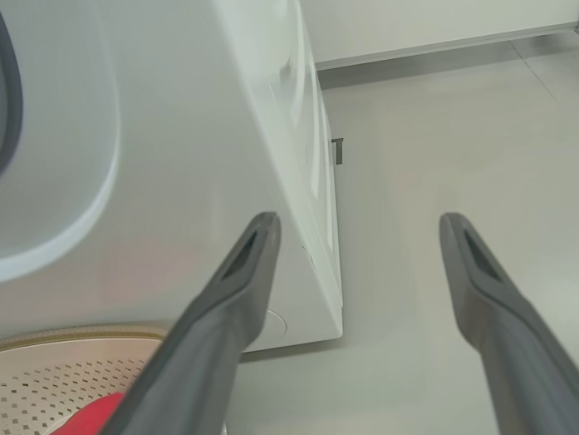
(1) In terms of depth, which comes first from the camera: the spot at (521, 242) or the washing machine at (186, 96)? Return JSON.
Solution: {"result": "washing machine at (186, 96)"}
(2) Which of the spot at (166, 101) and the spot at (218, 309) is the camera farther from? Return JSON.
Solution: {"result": "spot at (166, 101)"}
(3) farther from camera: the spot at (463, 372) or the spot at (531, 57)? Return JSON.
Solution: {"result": "spot at (531, 57)"}
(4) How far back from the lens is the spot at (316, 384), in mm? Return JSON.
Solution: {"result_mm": 450}
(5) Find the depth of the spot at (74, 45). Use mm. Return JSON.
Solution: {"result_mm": 247}
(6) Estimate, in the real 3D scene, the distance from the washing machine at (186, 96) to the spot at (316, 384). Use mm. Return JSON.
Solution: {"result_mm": 338}
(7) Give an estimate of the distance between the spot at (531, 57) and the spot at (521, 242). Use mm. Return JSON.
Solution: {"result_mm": 545}
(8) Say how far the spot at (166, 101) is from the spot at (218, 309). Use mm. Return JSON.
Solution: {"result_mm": 203}
